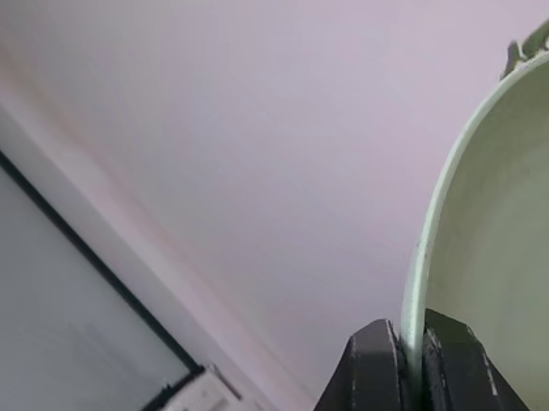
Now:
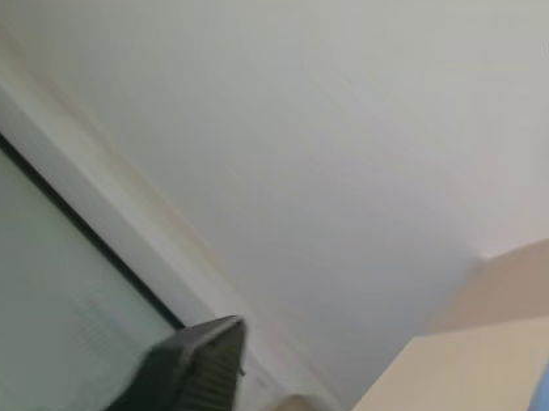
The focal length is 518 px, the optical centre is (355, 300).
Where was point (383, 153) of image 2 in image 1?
[368, 189]
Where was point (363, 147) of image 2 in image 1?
[350, 183]
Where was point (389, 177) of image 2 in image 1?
[374, 211]
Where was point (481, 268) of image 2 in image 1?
hidden
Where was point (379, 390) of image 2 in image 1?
hidden
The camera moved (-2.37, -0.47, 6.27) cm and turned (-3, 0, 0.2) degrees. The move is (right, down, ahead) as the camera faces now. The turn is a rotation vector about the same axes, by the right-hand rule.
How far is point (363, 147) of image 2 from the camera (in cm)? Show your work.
Same point in image 1: (350, 183)
Lens distortion: small
Corrected for the turn = (350, 183) rotated by (3, 0, -0.2) degrees = (349, 154)
Shift in x = 349 - 363 = -14 px
Pixels from centre = 349 - 355 = -6 px
Depth = (focal length * move right - pixels from centre * move ahead) / shift = (518 * (-2.37) - (-6) * 6.27) / (-14) = (-1227.66 - (-37.62)) / (-14) = -1190.04 / (-14) = 85.0 cm
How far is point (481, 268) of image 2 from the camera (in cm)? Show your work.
Same point in image 1: hidden, so can't triangulate
Depth: about 89.0 cm
